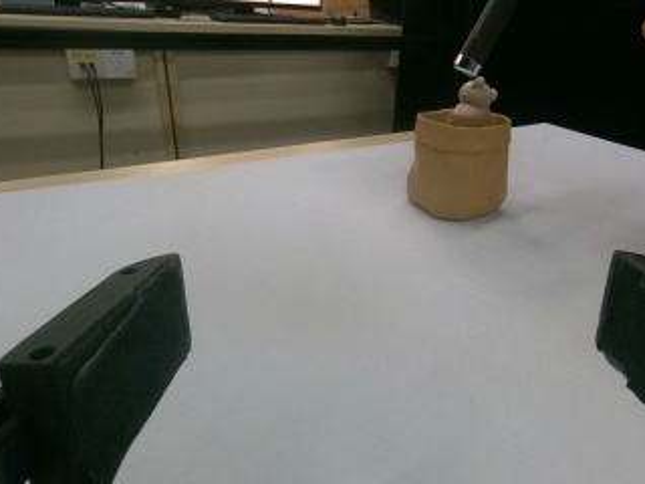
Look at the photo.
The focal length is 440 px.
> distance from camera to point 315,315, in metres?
0.244 m
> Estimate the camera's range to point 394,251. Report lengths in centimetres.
30.9 cm
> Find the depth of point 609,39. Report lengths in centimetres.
93.3 cm
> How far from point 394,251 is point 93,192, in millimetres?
258 mm
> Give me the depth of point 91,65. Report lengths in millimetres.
1250 mm
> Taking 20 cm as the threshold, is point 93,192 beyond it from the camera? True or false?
True
